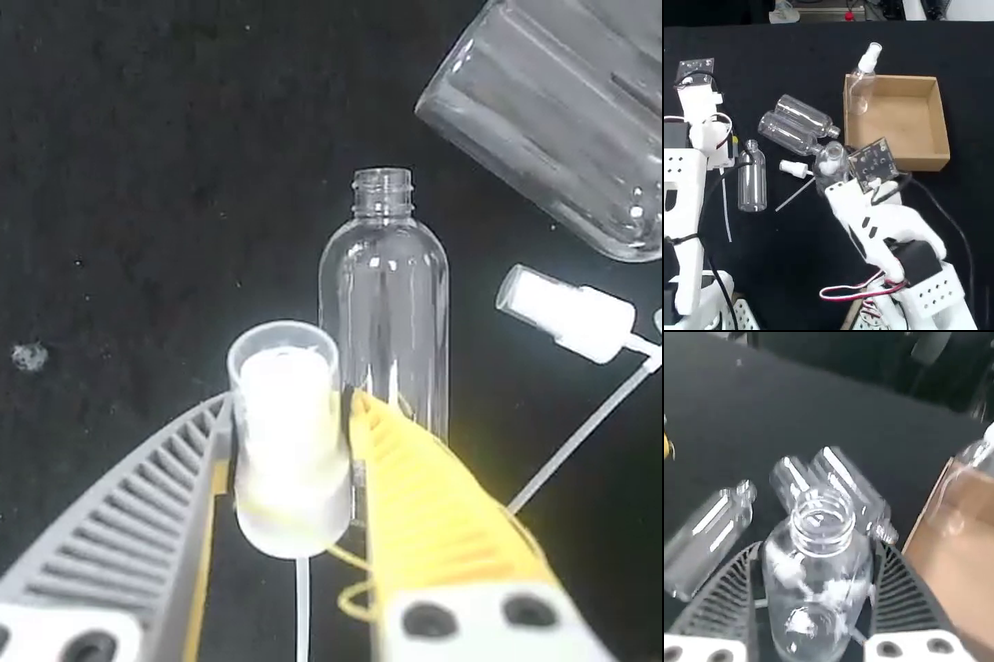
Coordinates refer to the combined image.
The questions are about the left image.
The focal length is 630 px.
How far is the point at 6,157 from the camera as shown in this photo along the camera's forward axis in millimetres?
219

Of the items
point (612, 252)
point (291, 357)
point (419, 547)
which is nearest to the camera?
point (419, 547)

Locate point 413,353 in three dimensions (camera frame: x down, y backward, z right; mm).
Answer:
(8, -211, 28)

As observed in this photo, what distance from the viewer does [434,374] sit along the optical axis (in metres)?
0.215

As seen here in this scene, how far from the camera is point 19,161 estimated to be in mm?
220

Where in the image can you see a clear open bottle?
[382, 312]

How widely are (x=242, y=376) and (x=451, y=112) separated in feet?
0.432

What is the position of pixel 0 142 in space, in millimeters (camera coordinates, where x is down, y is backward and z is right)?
(-67, -219, -117)

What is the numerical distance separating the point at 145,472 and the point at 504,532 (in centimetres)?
5.8

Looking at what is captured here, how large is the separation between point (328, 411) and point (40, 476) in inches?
6.23

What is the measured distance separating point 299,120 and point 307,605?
0.596ft

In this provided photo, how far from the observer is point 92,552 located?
3.40 inches

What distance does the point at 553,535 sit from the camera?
24.5 centimetres

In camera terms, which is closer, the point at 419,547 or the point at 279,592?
the point at 419,547

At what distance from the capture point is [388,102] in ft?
0.737

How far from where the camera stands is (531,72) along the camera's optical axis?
198 mm

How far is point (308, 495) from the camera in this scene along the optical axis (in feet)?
0.405
